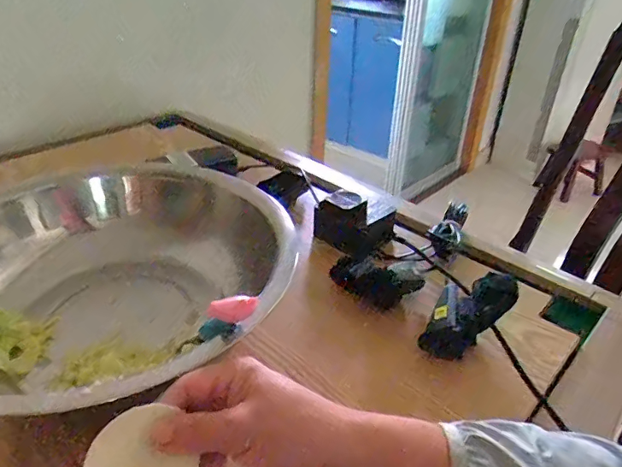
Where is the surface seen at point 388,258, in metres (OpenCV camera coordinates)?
(0.091, 0.030, 0.562)

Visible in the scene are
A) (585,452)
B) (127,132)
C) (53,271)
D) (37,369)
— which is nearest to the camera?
(585,452)

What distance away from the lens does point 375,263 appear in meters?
0.567

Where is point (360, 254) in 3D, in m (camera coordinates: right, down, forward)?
(0.061, 0.025, 0.579)

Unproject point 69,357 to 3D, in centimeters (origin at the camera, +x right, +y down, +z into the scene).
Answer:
(-21.9, 11.2, 43.4)

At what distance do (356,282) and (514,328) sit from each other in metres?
0.161

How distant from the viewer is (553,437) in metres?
0.303

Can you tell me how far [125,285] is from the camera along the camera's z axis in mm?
504

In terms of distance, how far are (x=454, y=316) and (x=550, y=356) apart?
10.5cm

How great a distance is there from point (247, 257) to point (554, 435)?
0.314 metres

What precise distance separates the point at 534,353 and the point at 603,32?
376 millimetres

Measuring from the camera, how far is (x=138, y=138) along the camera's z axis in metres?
0.858

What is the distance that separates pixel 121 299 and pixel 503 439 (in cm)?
38.4

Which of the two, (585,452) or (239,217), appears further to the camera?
(239,217)

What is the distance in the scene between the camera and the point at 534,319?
1.553ft

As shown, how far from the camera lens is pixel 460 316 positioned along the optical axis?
43.0 centimetres

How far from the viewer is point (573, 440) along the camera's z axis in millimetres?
303

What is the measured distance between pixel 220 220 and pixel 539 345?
13.68 inches

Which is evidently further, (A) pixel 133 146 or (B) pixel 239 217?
(A) pixel 133 146

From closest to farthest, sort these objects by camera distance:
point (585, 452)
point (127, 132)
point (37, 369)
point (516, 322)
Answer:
point (585, 452)
point (37, 369)
point (516, 322)
point (127, 132)

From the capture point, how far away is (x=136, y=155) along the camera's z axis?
0.867 m

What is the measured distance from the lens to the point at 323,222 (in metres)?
0.592

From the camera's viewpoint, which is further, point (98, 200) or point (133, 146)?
point (133, 146)
